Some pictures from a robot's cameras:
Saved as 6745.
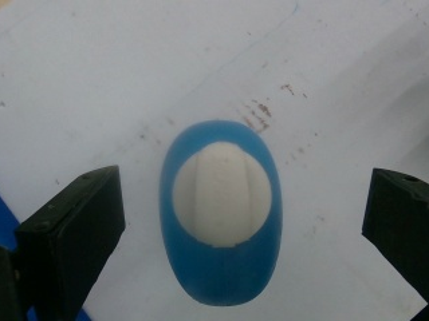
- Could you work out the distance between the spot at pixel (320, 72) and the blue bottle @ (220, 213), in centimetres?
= 26.1
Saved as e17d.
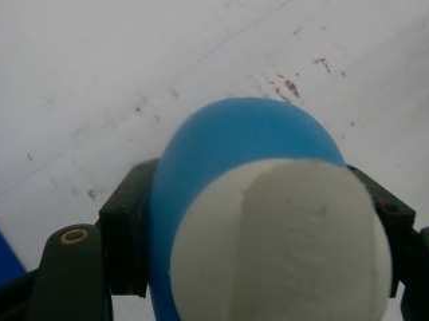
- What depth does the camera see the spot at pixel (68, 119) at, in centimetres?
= 23.2
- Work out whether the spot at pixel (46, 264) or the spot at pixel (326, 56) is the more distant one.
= spot at pixel (326, 56)
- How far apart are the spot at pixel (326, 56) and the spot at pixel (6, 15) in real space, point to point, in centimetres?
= 26.5
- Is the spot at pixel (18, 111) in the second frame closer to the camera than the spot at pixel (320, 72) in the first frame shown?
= yes
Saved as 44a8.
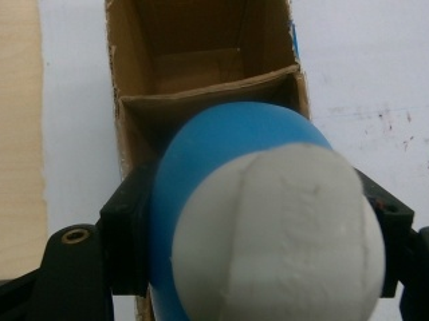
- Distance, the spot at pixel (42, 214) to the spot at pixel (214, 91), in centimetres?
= 27.2
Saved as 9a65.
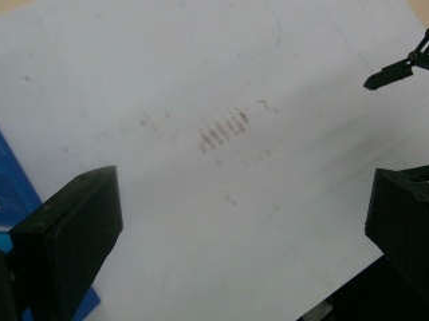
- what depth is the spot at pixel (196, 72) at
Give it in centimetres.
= 37.3
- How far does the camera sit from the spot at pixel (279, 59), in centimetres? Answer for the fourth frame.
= 39.0
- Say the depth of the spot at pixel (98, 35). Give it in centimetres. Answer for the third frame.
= 33.0
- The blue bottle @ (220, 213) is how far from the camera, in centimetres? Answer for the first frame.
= 8.8
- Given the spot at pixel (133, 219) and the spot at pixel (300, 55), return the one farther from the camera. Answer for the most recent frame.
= spot at pixel (300, 55)
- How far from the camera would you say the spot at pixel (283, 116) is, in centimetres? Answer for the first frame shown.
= 29.4
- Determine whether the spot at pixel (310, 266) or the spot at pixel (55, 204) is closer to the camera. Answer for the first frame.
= spot at pixel (55, 204)
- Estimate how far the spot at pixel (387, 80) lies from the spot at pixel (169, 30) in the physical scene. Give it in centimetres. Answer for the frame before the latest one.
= 24.3
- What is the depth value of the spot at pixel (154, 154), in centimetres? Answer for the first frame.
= 28.7
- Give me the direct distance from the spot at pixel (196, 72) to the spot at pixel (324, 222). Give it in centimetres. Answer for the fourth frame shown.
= 24.8
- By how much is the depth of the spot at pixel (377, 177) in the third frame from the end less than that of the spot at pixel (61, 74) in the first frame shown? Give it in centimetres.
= 6.6
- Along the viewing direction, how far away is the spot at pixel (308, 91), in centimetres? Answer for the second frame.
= 23.6
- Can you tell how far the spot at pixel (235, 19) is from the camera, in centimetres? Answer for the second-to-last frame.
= 26.8
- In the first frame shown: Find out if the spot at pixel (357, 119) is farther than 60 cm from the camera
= no
